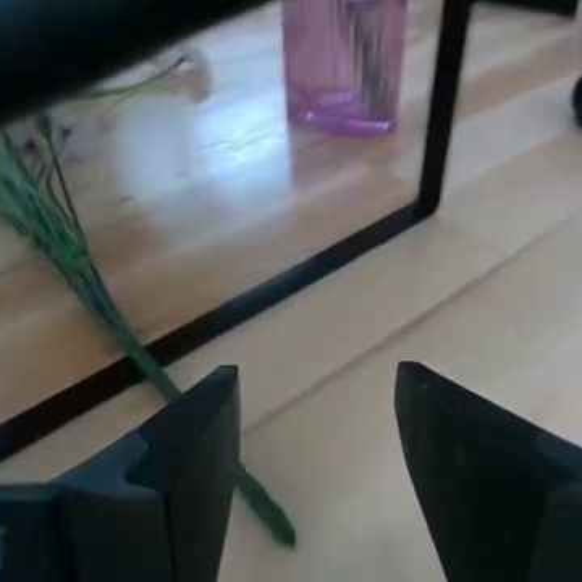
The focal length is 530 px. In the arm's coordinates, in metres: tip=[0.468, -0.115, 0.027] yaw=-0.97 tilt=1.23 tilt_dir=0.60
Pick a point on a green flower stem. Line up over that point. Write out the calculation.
Green flower stem: pixel (102, 307)
Where the gripper would land: (315, 476)
Gap right in the picture: about -0.071 m
Gap up in the picture: about 0.067 m
Picture right, in the arm's axes = (cos(yaw), sin(yaw)) = (cos(-0.97), sin(-0.97)) = (0.565, -0.825)
Picture up, in the arm's axes = (-sin(yaw), cos(yaw)) = (0.825, 0.565)
Move = gap right * picture right + gap up * picture up = -0.071 * (0.565, -0.825) + 0.067 * (0.825, 0.565) = (0.015, 0.096) m
Goal = tip + move = (0.468, -0.115) + (0.015, 0.096) = (0.483, -0.019) m
Length of the move = sqrt(0.015^2 + 0.096^2) = 0.097 m
Lined up before the move (within 0.02 m)? 0.097 >= 0.02, so no
